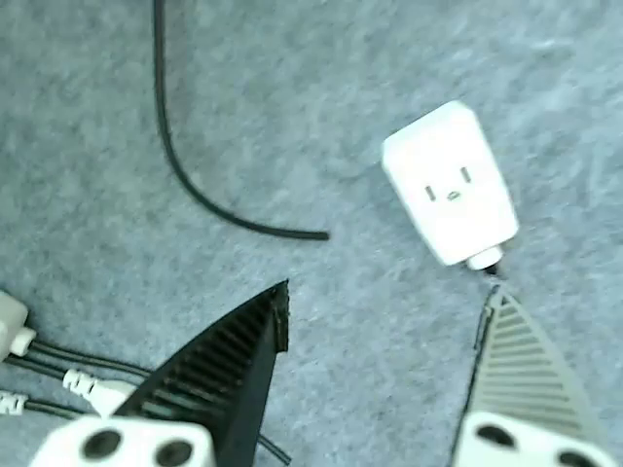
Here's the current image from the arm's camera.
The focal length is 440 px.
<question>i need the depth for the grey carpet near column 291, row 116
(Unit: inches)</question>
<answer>about 6.5 inches</answer>
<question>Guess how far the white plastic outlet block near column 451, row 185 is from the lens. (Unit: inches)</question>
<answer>about 5.7 inches</answer>
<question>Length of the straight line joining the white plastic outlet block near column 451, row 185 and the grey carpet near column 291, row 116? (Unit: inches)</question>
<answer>about 2.5 inches</answer>
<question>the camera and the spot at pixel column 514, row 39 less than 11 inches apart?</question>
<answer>yes</answer>
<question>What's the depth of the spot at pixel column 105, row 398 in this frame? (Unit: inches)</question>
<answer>about 8.1 inches</answer>
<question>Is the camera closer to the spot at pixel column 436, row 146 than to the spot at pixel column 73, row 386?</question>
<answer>yes</answer>
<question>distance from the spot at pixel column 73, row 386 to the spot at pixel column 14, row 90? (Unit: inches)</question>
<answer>about 5.3 inches</answer>
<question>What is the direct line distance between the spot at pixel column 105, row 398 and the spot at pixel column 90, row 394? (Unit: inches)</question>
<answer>about 0.3 inches</answer>
